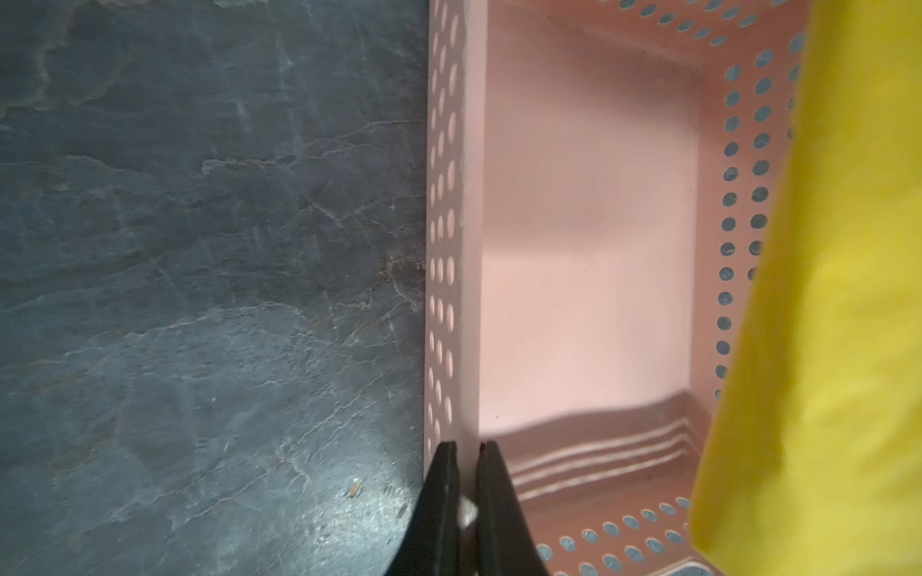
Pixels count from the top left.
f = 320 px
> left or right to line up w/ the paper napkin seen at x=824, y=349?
right
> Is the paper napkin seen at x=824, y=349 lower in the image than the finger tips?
no
